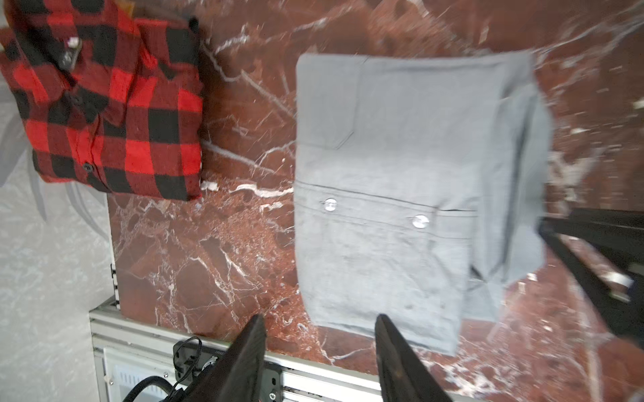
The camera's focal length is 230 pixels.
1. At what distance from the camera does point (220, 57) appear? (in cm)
It's about 31.1 centimeters away.
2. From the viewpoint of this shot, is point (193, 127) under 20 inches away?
yep
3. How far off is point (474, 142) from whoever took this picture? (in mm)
187 millimeters or so.
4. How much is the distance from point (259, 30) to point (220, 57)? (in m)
~0.065 meters
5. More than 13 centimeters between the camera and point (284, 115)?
yep
